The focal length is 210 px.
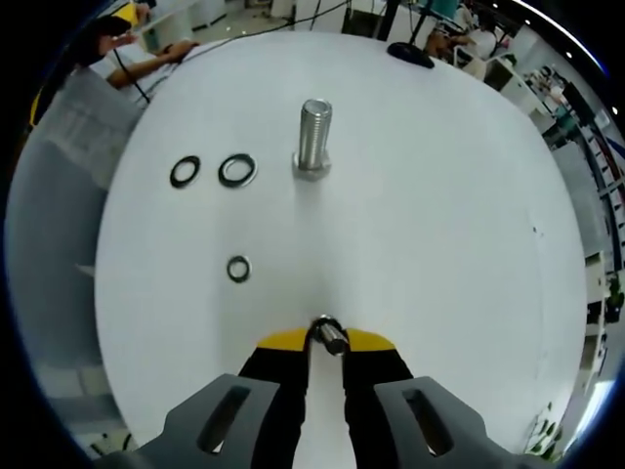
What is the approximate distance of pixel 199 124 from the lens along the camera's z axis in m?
0.17

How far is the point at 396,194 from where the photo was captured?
6.69 inches

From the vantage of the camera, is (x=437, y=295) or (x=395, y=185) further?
(x=395, y=185)

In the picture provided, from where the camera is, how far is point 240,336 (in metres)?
0.13

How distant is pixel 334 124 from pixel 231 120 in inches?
4.22

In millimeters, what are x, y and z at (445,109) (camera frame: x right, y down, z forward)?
(194, -198, 229)

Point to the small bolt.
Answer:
(331, 337)

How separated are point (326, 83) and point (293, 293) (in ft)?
0.80

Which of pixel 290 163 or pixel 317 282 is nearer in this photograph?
pixel 317 282

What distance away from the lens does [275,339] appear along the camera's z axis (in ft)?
0.28

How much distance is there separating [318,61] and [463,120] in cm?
24.2

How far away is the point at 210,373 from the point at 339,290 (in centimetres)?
11.8

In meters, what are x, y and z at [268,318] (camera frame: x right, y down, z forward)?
(-0.035, 0.054, 0.133)

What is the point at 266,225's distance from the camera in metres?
0.15

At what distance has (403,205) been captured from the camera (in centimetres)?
16.8

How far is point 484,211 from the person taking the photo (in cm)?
18.1

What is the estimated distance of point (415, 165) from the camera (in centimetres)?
18.3
